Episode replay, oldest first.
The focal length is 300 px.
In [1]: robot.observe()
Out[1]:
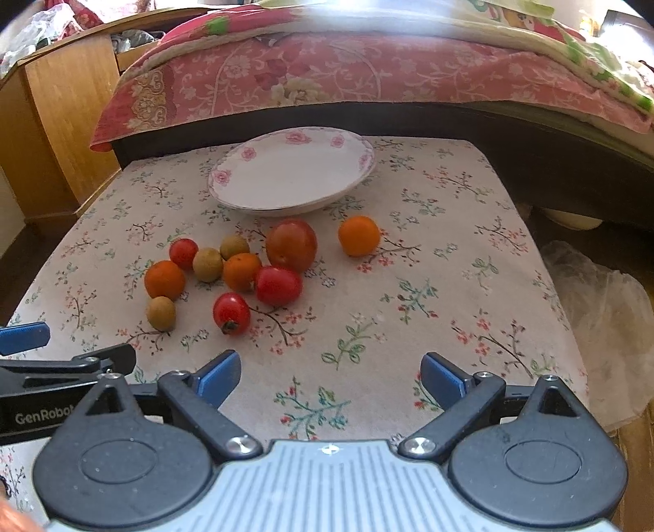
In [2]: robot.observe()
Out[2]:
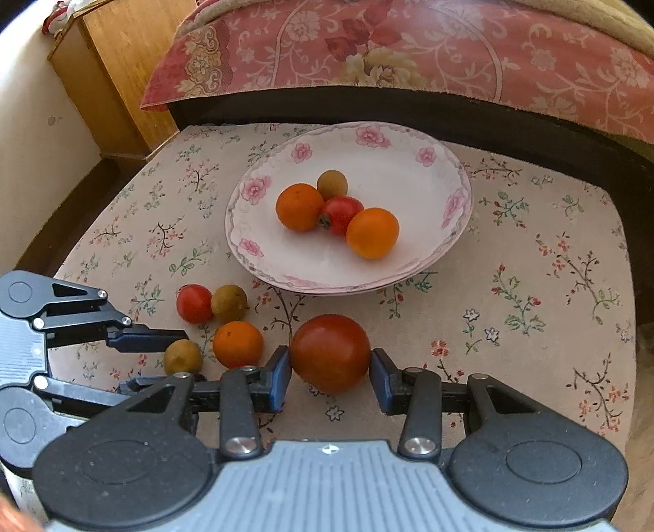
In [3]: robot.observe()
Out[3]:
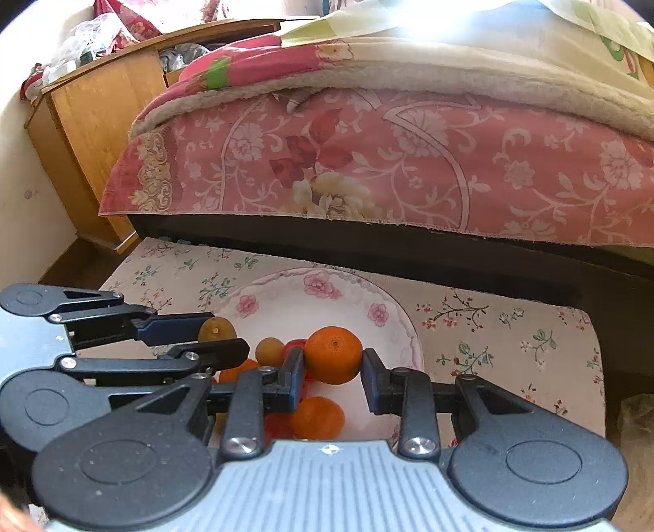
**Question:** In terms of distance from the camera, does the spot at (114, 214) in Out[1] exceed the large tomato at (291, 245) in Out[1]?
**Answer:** yes

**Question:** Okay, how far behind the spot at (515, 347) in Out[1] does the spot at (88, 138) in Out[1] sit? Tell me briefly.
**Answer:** My estimate is 16.6 in.

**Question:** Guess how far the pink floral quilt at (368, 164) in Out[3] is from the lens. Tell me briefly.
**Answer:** Maybe 9.0 in.

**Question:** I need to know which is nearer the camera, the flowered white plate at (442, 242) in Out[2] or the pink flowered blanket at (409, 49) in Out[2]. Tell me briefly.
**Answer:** The nearer one is the flowered white plate.

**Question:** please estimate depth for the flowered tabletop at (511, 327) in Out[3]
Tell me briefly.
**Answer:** 8.4 in.

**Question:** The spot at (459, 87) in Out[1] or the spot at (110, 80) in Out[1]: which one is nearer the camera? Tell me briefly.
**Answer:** The spot at (459, 87) in Out[1] is the nearer one.

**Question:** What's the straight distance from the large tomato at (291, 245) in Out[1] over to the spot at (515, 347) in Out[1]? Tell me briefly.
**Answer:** Looks like 7.0 in.

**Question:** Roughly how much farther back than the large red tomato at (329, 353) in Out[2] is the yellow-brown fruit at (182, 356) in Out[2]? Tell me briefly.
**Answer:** About 1.8 in further away.

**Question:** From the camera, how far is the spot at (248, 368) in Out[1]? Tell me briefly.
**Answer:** That's 7.7 in.

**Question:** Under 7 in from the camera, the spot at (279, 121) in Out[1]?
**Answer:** no

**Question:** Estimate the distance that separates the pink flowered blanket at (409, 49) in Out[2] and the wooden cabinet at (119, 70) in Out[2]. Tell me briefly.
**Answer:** Looks like 29.1 in.

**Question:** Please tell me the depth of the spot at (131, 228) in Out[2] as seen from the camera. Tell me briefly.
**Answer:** The depth is 11.6 in.

